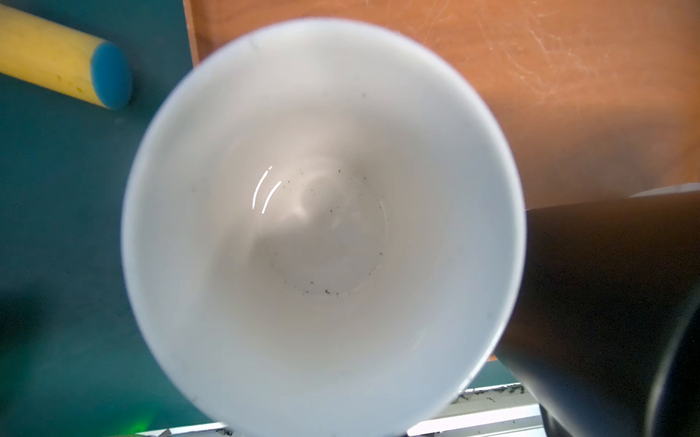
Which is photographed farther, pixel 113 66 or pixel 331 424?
pixel 113 66

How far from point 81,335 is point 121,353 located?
0.022m

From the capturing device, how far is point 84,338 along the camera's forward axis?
0.436ft

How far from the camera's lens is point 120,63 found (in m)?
0.107

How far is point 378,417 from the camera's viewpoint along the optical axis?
0.061 m

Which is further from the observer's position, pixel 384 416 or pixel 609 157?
pixel 609 157

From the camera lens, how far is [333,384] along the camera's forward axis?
7.1cm

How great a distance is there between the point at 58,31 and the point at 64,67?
14 millimetres

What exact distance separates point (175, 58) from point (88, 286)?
118mm

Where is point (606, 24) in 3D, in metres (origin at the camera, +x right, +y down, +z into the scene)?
(0.145, -0.113, 0.137)

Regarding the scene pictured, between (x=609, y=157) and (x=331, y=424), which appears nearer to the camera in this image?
(x=331, y=424)

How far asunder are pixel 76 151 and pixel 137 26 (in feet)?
0.209

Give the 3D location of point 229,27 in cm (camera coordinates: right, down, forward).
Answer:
(-5.6, -9.5, 11.7)

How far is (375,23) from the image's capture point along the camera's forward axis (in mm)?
125

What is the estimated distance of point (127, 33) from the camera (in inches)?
4.57

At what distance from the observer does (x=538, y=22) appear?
134 mm

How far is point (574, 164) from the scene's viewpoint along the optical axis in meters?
0.147
